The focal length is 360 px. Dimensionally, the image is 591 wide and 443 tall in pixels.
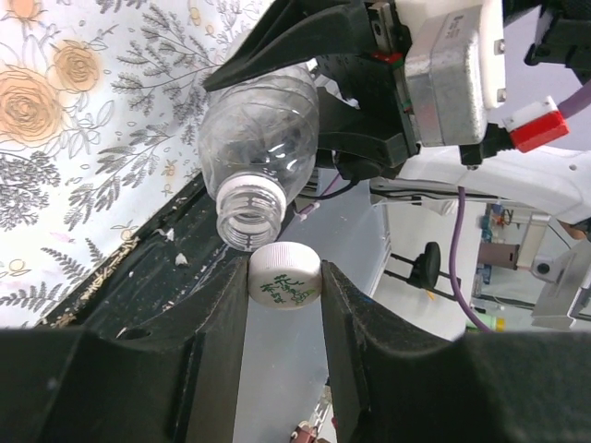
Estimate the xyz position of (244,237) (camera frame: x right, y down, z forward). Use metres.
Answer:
(-0.019, 0.006, 0.157)

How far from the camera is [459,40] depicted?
0.125 m

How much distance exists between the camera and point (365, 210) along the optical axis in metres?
0.761

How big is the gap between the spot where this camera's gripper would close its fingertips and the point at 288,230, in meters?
0.337

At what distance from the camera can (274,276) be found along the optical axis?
0.443 ft

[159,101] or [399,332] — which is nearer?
[399,332]

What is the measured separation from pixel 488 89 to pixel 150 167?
234 millimetres

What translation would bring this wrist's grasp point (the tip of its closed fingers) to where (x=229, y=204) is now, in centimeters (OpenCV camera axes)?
(-2.4, -2.7, 0.5)

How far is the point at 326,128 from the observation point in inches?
9.12

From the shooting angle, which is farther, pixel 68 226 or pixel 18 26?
pixel 68 226

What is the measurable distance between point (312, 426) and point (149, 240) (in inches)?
19.24

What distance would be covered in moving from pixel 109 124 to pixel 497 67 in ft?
0.758

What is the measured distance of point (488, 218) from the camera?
9.914 feet

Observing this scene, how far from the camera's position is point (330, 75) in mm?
252

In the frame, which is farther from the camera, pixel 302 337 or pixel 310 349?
pixel 310 349

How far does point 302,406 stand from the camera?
0.607 metres

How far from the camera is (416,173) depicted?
395mm

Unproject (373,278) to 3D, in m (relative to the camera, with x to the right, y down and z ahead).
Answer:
(0.208, 0.131, 0.886)

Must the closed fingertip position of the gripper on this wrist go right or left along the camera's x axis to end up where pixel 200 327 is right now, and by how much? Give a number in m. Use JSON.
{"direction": "left", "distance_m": 0.018}

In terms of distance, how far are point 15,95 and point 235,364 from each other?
19.6cm

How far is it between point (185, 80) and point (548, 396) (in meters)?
0.319

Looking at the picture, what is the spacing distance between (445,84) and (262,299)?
106mm

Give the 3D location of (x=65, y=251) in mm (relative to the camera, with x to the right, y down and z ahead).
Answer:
(-144, 17, 232)

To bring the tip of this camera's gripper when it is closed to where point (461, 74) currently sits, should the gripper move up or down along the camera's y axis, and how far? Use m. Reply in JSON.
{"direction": "up", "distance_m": 0.071}

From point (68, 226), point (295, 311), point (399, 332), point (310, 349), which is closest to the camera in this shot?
point (399, 332)

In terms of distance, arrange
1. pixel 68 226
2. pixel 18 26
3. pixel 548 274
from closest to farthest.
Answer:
pixel 18 26, pixel 68 226, pixel 548 274

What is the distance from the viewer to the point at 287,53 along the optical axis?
19.9cm
